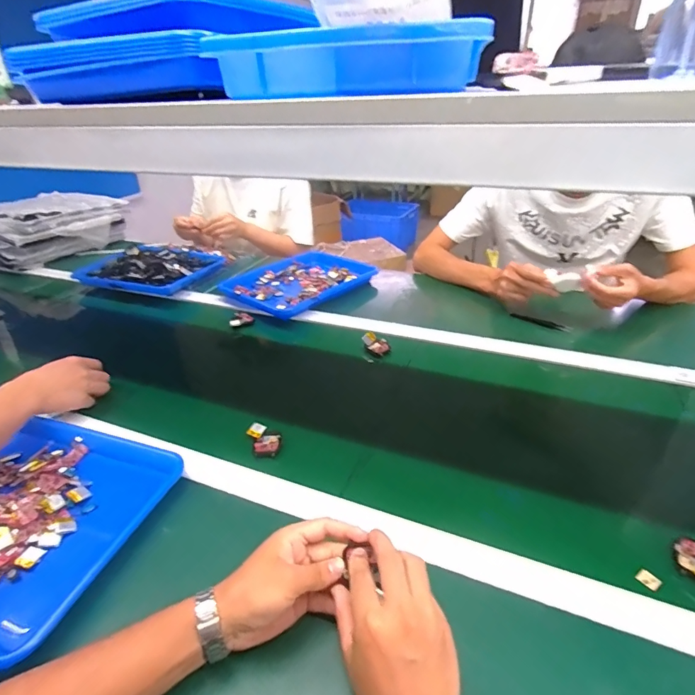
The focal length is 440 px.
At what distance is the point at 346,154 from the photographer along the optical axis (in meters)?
0.32

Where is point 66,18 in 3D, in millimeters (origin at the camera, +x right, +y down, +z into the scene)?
(-293, -344, 441)

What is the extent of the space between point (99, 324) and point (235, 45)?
48.92 inches

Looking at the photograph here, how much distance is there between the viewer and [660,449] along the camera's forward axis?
0.77 metres

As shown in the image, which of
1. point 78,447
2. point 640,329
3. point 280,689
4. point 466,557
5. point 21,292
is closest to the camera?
point 280,689

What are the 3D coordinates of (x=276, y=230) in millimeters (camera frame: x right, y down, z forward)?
(-212, -350, 1288)

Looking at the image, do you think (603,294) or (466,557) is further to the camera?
(603,294)

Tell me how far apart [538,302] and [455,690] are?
2.501 ft

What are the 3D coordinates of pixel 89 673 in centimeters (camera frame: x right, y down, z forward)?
(-18.7, 23.6, 31.8)

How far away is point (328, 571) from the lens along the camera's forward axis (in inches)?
15.21

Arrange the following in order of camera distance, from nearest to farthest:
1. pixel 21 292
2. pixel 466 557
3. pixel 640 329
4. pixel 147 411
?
pixel 466 557 < pixel 147 411 < pixel 640 329 < pixel 21 292

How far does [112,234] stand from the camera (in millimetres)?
1356

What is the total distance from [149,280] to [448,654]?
96.7 centimetres

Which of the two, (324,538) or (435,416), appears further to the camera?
(435,416)

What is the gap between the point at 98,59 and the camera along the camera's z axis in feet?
1.33

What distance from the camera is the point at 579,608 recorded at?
0.41m

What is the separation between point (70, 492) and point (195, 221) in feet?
2.79

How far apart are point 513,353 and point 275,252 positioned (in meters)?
0.78

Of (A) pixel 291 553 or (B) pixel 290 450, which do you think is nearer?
(A) pixel 291 553

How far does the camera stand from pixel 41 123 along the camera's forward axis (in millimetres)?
405

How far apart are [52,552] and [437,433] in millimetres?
737

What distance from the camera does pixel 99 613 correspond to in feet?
1.40

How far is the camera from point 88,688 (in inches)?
12.33
